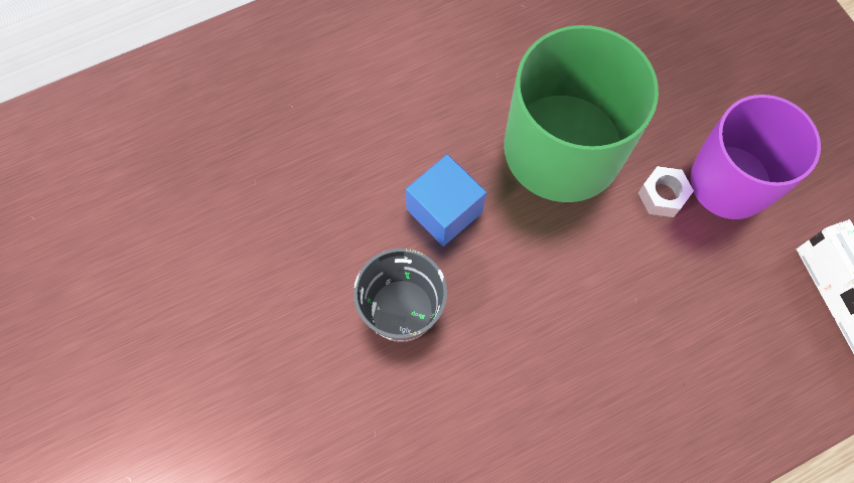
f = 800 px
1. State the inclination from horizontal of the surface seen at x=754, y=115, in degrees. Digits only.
89
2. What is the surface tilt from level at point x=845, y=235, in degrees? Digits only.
0
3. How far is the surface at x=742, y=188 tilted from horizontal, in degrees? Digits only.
89
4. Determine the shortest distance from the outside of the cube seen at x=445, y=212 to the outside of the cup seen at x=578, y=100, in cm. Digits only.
4
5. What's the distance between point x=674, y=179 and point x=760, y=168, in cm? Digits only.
7
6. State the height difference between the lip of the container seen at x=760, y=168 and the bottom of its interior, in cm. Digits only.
7
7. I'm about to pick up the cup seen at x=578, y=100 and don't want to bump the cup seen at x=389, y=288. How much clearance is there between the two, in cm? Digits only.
10
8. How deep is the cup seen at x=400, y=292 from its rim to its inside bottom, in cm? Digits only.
4
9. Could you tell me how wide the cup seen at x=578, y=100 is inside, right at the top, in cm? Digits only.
9
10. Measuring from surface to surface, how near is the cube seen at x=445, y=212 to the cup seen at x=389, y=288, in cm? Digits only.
3
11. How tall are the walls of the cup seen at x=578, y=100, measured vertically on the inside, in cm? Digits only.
9
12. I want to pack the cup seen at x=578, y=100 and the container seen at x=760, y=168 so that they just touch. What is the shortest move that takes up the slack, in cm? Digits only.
5
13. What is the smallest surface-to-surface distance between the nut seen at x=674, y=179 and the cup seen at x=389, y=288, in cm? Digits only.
17
